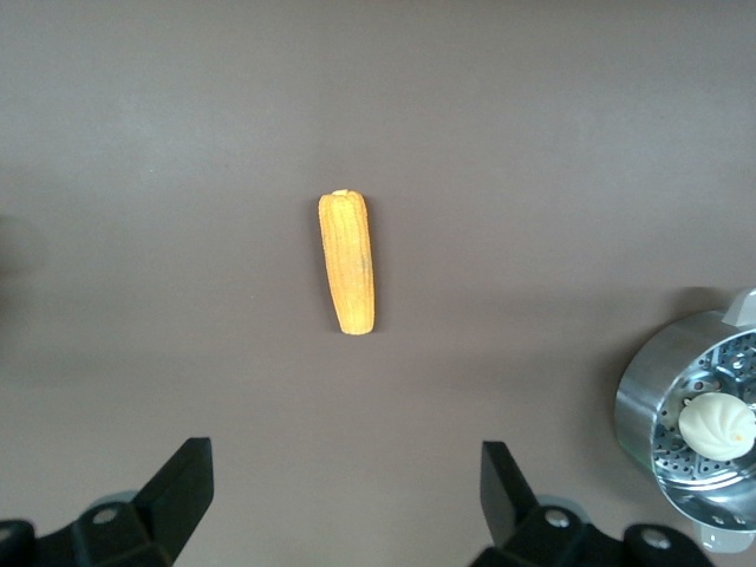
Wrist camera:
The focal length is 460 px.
<question>How long is the corn near column 343, row 212 physically? Round it.</question>
<answer>15 cm</answer>
<question>Quick check: width of the corn near column 343, row 212? Round it.</question>
<answer>5 cm</answer>
<question>What's the distance from my viewpoint to the corn near column 343, row 212? Round it.</question>
<answer>46 cm</answer>
